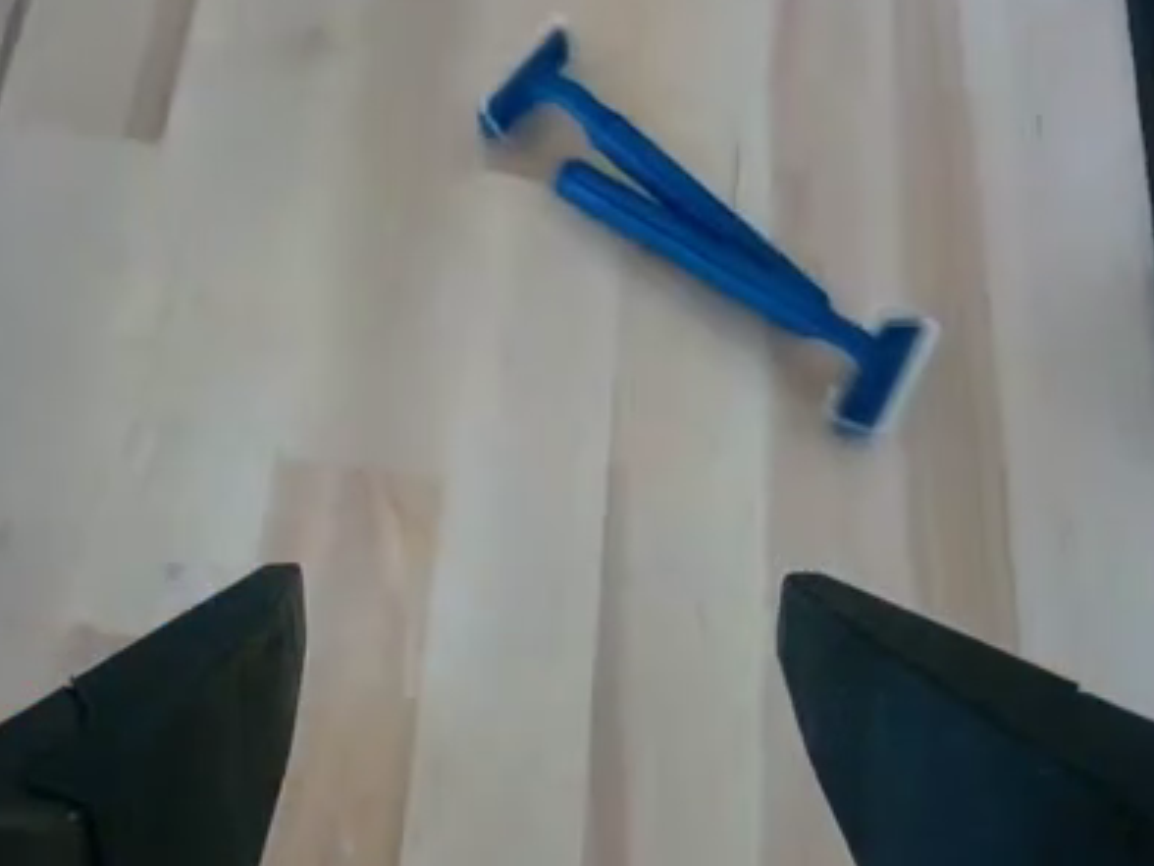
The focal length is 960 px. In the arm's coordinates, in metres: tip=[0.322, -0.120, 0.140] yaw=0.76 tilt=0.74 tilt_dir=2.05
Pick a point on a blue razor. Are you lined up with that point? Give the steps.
Blue razor: pixel (675, 216)
Spot straight below the gripper: (367, 707)
Error right in the picture ~ 0.080 m
Error up in the picture ~ 0.134 m
Picture right, in the arm's axes = (cos(yaw), sin(yaw)) = (cos(0.76), sin(0.76)) = (0.725, 0.689)
Picture up, in the arm's axes = (-sin(yaw), cos(yaw)) = (-0.689, 0.725)
Move = error right * picture right + error up * picture up = 0.080 * (0.725, 0.689) + 0.134 * (-0.689, 0.725) = (-0.034, 0.152) m
Goal = tip + move = (0.322, -0.120) + (-0.034, 0.152) = (0.288, 0.032) m
Length of the move = sqrt((-0.034)**2 + 0.152**2) = 0.156 m
Lined up (within 0.02 m)? 0.156 >= 0.02, so no
